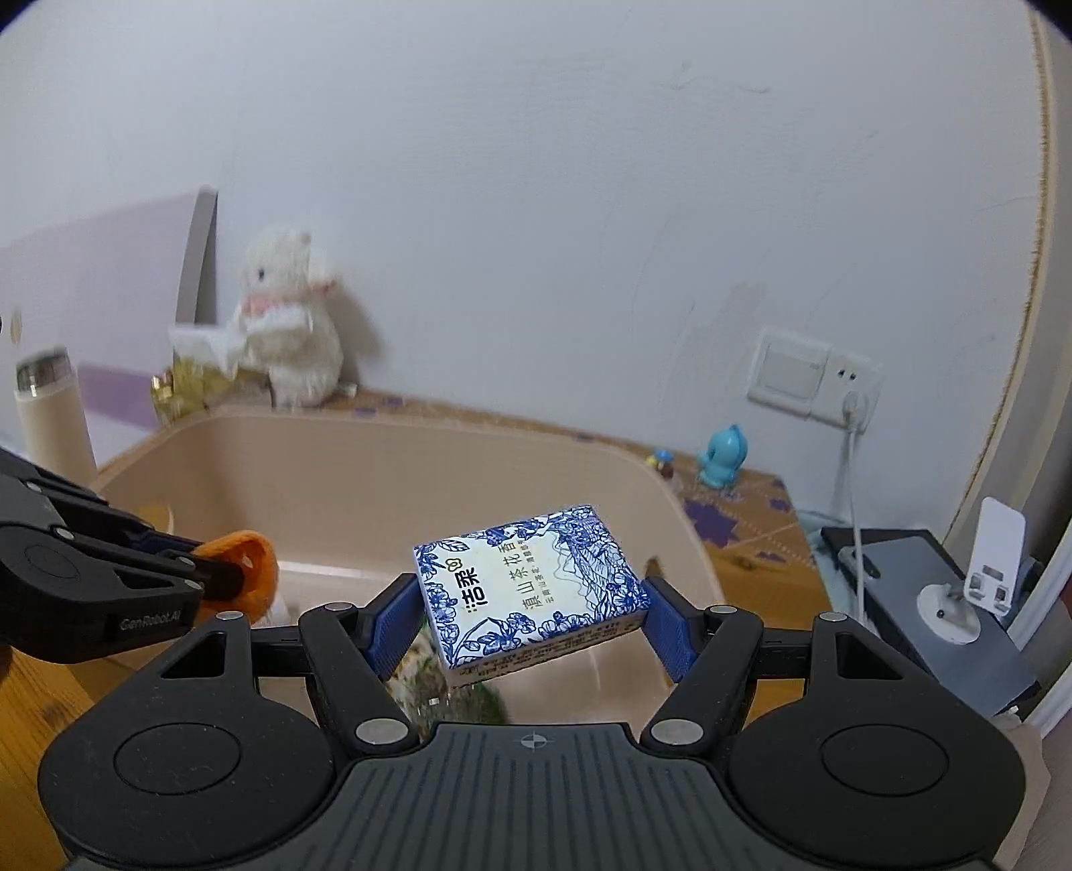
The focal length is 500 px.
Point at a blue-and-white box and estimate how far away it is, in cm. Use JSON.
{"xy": [530, 590], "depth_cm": 12.8}
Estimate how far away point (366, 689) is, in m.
0.068
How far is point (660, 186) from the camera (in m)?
0.471
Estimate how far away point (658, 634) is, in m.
0.118
